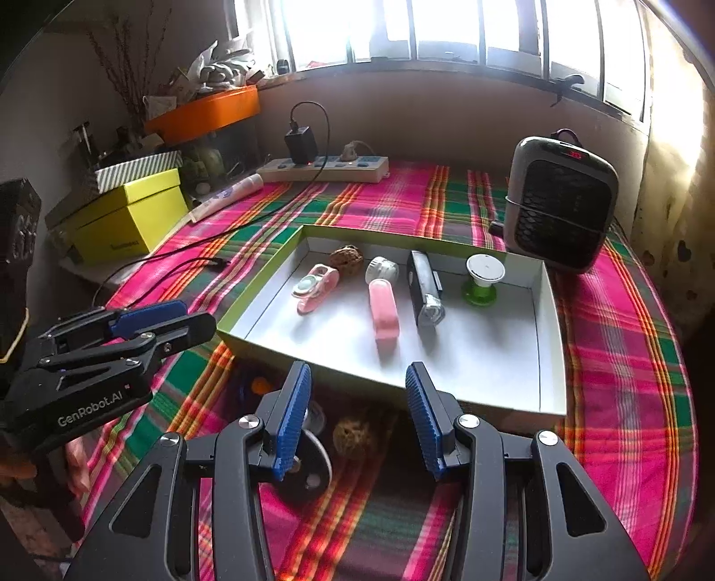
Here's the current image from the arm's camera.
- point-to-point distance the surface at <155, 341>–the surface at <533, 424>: 214mm
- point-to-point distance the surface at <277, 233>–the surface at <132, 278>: 248mm
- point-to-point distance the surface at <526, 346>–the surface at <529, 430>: 74mm
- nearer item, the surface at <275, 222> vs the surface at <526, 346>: the surface at <526, 346>
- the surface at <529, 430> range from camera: 134mm
